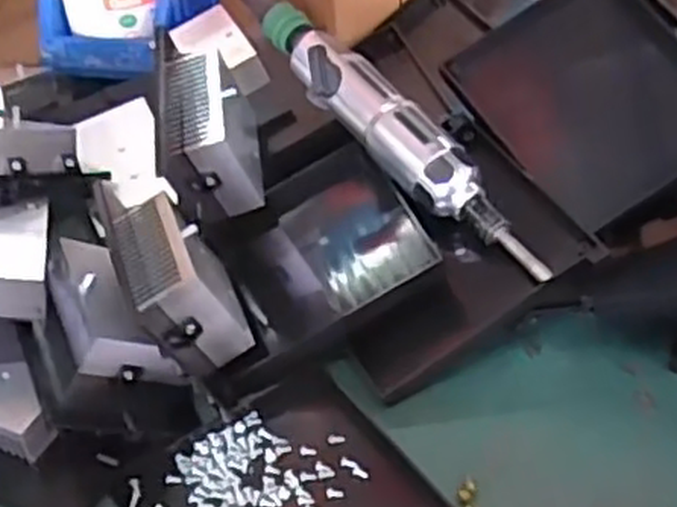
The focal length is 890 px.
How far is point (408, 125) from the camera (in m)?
0.509
